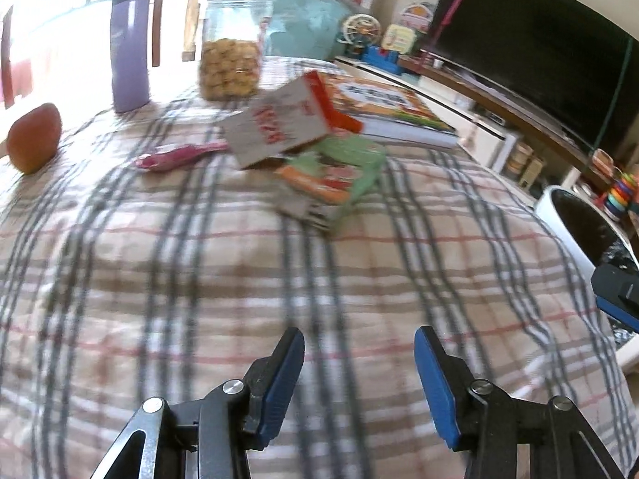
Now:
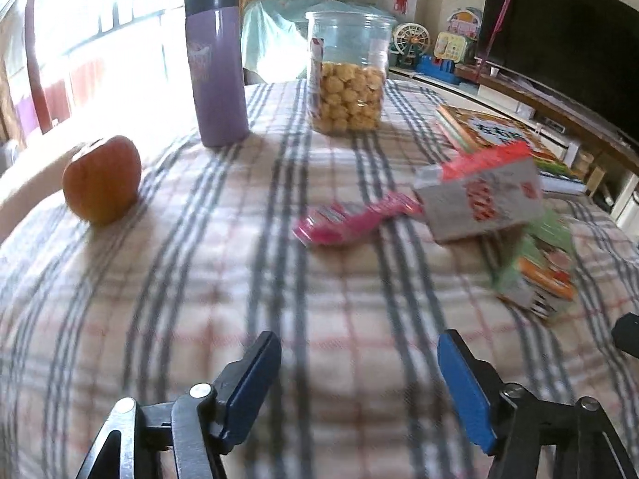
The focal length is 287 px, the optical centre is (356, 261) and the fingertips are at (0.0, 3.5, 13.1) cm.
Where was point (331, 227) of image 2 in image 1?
[153, 156]
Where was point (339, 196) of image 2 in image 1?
[186, 142]
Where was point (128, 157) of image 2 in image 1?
[51, 121]
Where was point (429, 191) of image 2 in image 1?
[228, 122]
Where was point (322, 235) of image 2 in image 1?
[147, 163]
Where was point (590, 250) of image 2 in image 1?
[434, 187]
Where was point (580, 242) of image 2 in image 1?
[421, 178]
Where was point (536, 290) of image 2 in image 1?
[308, 200]
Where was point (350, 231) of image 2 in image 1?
[167, 159]
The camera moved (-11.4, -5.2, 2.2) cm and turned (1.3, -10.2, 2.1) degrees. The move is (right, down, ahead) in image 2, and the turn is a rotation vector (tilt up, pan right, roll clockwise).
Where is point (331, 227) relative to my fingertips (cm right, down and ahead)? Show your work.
Same point in image 1: (153, 156)
Lens distortion: too large to triangulate
Depth ≈ 18.4 cm
Right of the camera = (x − centre x) × depth ÷ focal length = (331 − 356) × 18.4 ÷ 287 = -1.6 cm
Down from the camera = (y − centre y) × depth ÷ focal length = (227 − 261) × 18.4 ÷ 287 = -2.2 cm
Offset = (right, down, depth) − fingertips = (-1.6, -2.2, 18.4) − (0.0, 3.5, 13.1) = (-1.6, -5.7, 5.3) cm
Is that point where the fingertips would close? no
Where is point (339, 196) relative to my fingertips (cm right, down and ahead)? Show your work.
Same point in image 1: (186, 142)
Lens distortion: too large to triangulate
Depth ≈ 23.3 cm
Right of the camera = (x − centre x) × depth ÷ focal length = (339 − 356) × 23.3 ÷ 287 = -1.4 cm
Down from the camera = (y − centre y) × depth ÷ focal length = (196 − 261) × 23.3 ÷ 287 = -5.3 cm
Offset = (right, down, depth) − fingertips = (-1.4, -5.3, 23.3) − (0.0, 3.5, 13.1) = (-1.4, -8.8, 10.2) cm
Is that point where the fingertips would close? no
